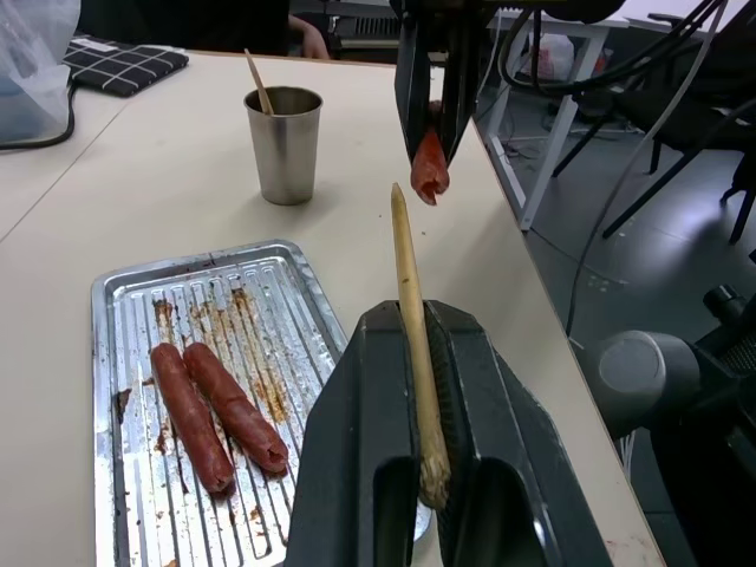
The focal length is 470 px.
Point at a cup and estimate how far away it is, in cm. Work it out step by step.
Location: (285, 143)
Endpoints: (283, 86), (283, 203)
Apparent size = 203 - 86 = 117 px
True size: about 9.8 cm
Depth = focal length * true size / apparent size = 470 * 9.8 / 117 = 39.4 cm
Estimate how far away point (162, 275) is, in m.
0.323
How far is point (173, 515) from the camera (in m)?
0.207
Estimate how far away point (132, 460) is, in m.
0.224
